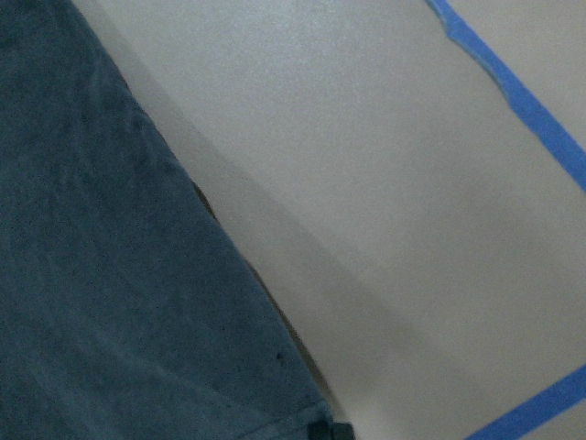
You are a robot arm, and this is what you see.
- The point at (x=191, y=118) from the point at (x=150, y=390), distance?
A) 44.3cm B) 13.0cm C) 24.0cm D) 81.6cm
- B
- The point at (x=179, y=76) from the point at (x=204, y=239), distance?
A) 4.8cm B) 8.8cm
- B
- The point at (x=448, y=217) from the point at (x=278, y=209), distance?
A) 1.9cm B) 3.8cm C) 7.5cm
- C
- Is the point at (x=448, y=217) further back in the scene than the point at (x=179, y=76)?
A) Yes B) No
- B
